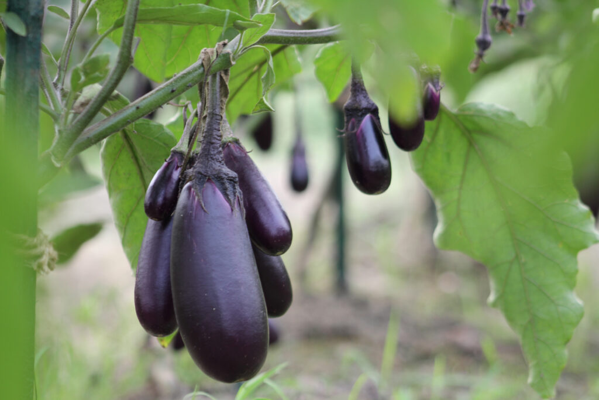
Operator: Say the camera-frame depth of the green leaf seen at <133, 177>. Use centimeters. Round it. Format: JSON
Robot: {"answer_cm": 69}
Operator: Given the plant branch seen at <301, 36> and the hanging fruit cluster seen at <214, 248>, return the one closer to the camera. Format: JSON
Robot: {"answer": "hanging fruit cluster"}
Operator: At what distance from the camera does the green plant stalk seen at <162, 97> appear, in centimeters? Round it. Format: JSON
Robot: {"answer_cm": 54}
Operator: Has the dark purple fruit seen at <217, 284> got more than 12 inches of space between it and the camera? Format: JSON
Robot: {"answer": true}
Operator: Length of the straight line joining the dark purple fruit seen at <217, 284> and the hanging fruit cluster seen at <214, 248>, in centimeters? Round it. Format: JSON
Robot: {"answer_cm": 2}
